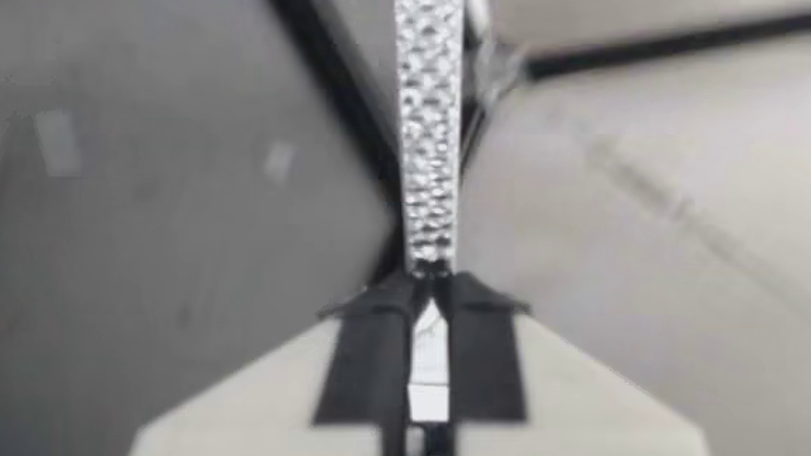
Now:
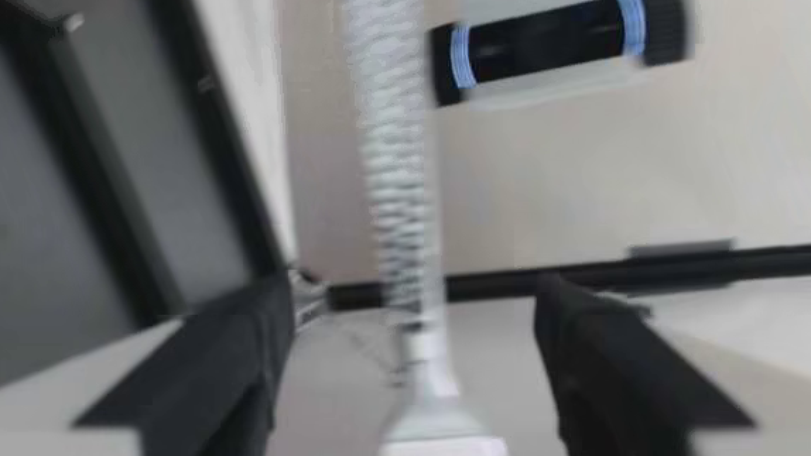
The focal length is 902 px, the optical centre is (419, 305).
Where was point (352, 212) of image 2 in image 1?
out of view
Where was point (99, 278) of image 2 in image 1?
[290, 63]
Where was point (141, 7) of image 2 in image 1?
out of view
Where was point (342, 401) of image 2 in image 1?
[543, 176]
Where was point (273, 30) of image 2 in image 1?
out of view
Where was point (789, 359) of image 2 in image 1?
out of view
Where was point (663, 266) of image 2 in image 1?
out of view
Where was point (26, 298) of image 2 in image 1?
[222, 88]
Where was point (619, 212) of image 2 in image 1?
out of view
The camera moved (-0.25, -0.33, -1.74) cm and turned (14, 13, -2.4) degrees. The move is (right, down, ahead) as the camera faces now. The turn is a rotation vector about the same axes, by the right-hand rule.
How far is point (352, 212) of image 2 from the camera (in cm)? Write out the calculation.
Match in image 1: out of view, so can't triangulate
Estimated depth ≈ 84.0 cm
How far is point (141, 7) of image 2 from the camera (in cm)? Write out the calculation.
Match in image 1: out of view, so can't triangulate
Estimated depth ≈ 63.3 cm
